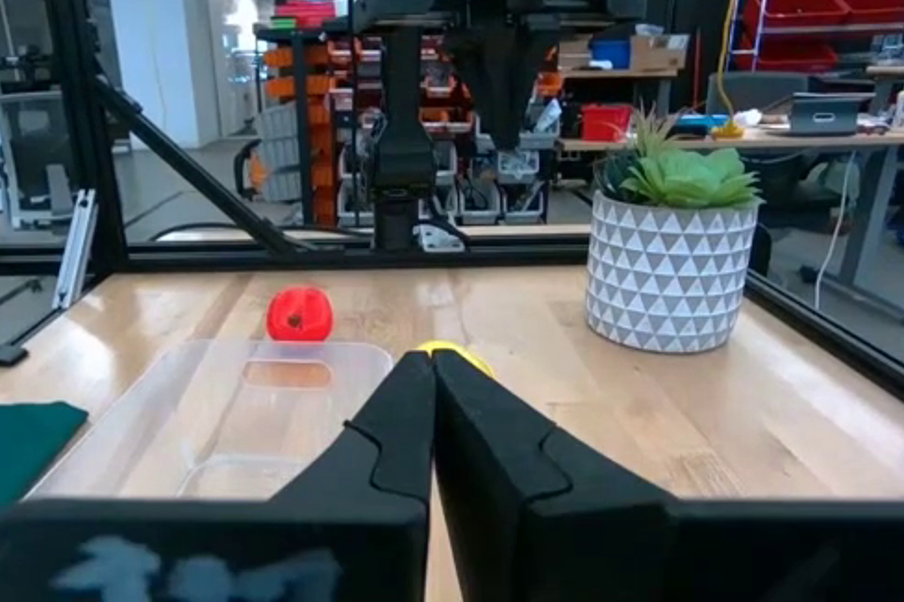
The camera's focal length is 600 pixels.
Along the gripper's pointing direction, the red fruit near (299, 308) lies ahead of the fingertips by 0.385 m.
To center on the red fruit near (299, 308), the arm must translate left.
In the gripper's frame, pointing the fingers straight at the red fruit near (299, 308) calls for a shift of 0.073 m left and 0.160 m down.
